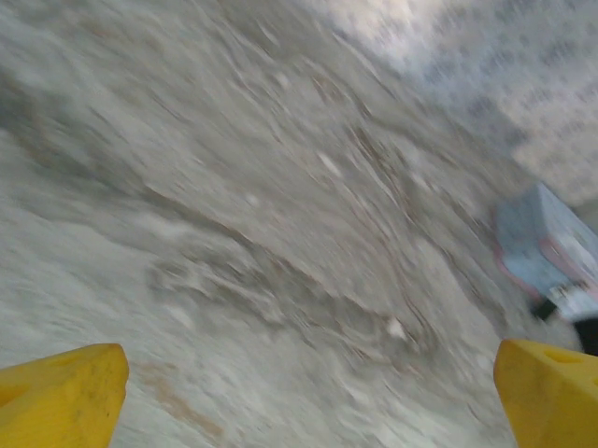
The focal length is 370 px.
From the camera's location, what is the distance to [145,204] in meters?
0.26

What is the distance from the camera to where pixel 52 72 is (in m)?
0.26

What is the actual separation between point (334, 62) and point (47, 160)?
375mm

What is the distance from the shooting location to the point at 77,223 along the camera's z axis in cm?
22.7

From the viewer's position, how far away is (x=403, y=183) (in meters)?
0.46

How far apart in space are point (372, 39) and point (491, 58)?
19.4 centimetres

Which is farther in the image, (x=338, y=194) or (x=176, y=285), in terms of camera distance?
(x=338, y=194)

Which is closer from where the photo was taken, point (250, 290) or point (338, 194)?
point (250, 290)

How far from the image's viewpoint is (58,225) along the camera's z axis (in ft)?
0.72

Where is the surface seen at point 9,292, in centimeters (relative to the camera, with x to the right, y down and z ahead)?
(-15.7, 3.6, 19.4)

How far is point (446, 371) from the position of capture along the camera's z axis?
1.176 feet

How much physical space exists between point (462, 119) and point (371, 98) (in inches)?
10.14

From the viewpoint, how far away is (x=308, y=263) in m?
0.32

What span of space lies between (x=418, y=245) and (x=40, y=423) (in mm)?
397

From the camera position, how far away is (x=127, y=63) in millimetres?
299

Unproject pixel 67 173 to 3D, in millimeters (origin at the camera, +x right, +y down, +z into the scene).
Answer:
(-153, -34, 236)

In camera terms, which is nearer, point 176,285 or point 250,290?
point 176,285
